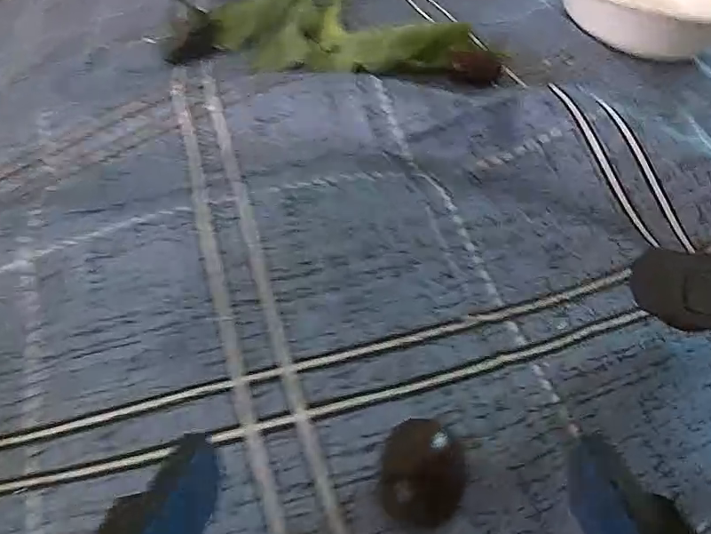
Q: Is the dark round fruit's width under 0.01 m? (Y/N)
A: N
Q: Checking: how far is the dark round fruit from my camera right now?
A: approx. 0.117 m
